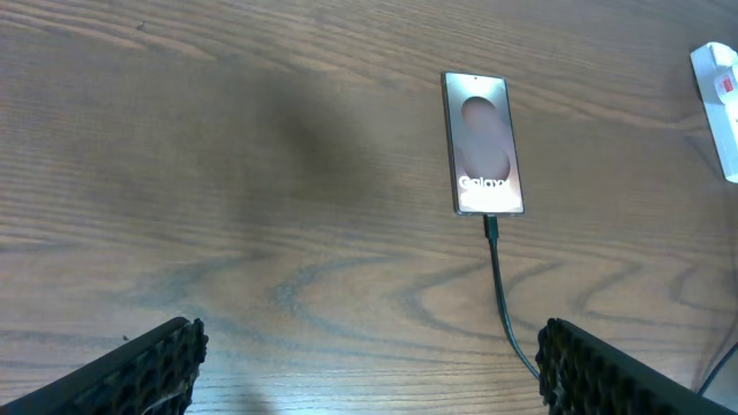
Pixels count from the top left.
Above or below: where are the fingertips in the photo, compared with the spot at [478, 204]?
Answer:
below
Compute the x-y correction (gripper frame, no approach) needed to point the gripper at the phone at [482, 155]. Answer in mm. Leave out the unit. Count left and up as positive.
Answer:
(-119, -54)
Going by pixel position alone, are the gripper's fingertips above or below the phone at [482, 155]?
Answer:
below
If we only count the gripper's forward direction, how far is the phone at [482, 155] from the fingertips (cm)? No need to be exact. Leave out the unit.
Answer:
32
